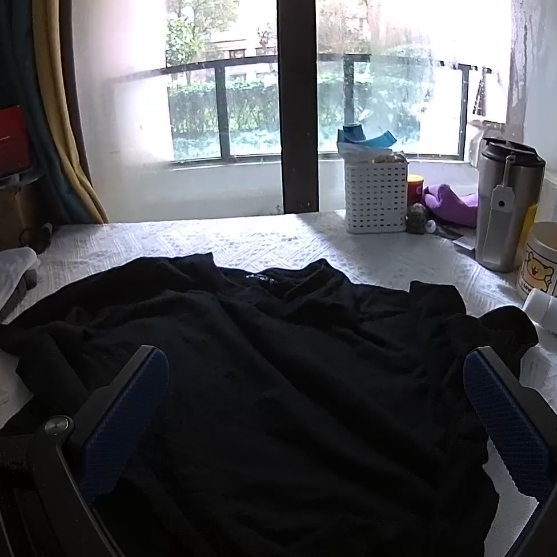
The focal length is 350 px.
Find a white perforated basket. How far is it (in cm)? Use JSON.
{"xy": [375, 189], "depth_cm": 52.5}
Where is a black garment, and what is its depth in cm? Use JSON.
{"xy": [312, 454], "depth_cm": 21.8}
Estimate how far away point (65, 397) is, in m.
0.206
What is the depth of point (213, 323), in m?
0.353
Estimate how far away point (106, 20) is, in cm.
50.0
